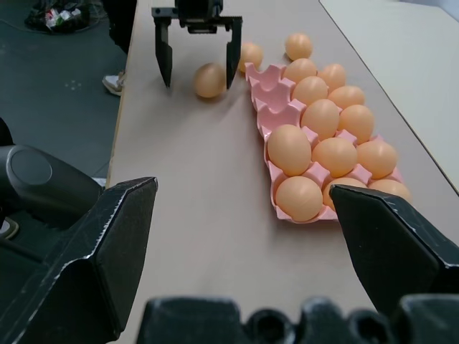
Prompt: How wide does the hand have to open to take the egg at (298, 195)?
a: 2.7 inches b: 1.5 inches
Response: b

